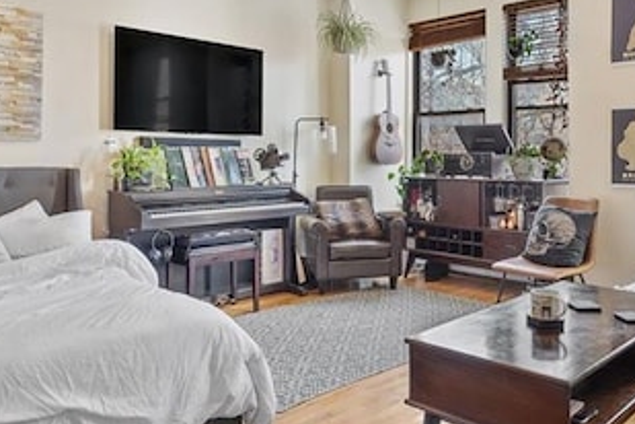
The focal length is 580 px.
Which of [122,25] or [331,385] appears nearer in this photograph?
[331,385]

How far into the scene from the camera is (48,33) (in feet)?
13.3

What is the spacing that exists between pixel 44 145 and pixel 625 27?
4.11m

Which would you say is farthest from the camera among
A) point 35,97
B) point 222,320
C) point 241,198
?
point 241,198

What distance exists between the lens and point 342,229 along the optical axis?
5138mm

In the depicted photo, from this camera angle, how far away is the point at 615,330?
218 centimetres

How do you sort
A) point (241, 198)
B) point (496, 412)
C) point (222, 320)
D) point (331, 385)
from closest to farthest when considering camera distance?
point (496, 412), point (222, 320), point (331, 385), point (241, 198)

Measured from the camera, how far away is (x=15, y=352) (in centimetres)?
208

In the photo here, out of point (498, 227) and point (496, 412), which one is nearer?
point (496, 412)

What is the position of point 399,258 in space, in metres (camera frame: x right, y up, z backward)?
(0.75, -0.39, -5.12)

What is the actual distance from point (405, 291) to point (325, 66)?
2393mm

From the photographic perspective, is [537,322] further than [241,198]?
No

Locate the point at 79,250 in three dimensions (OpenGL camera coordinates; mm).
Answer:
(-1273, -188, -3282)

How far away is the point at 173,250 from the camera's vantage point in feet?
14.3

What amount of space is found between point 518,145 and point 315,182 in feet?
6.68

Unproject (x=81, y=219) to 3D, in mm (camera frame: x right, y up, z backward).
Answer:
(-1430, -24, -3697)

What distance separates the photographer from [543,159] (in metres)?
4.77

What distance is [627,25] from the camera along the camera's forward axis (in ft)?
12.3

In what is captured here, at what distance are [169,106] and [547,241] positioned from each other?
3.06m

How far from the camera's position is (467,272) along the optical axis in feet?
18.8

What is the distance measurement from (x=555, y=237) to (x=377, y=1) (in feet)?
10.7

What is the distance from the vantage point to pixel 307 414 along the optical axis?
9.24ft

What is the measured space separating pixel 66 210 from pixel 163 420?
7.26 feet
